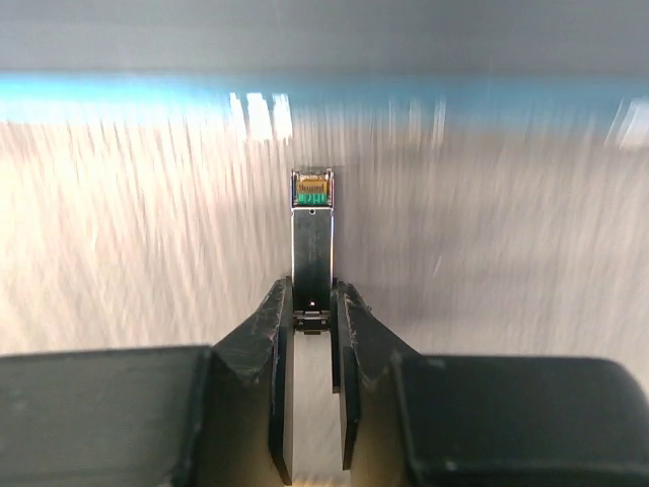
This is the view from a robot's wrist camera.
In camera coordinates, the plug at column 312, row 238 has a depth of 0.136 m.
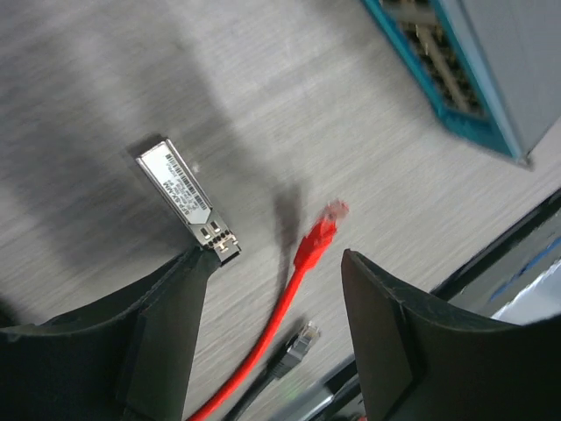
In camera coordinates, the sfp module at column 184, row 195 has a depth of 0.126 m.
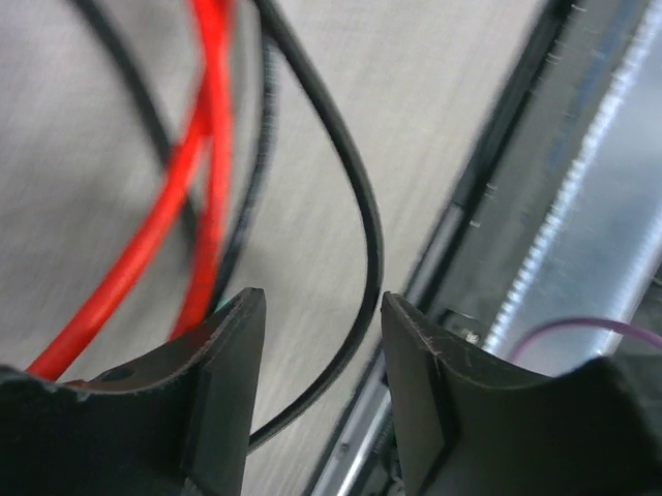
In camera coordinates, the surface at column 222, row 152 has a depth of 0.105 m.
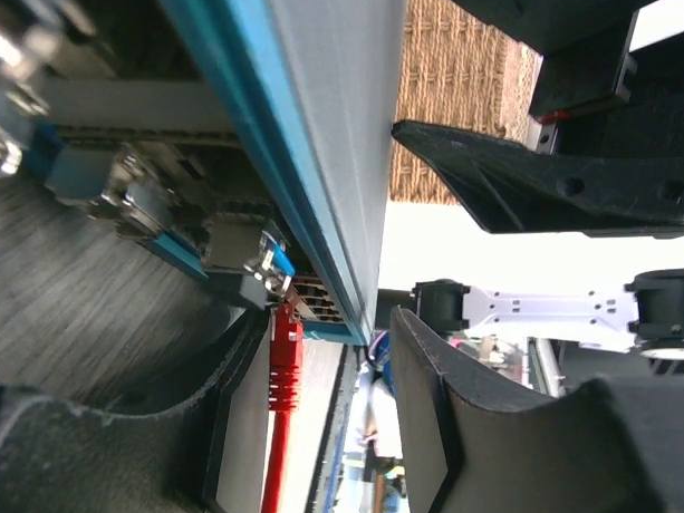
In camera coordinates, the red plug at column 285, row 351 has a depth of 0.130 m.
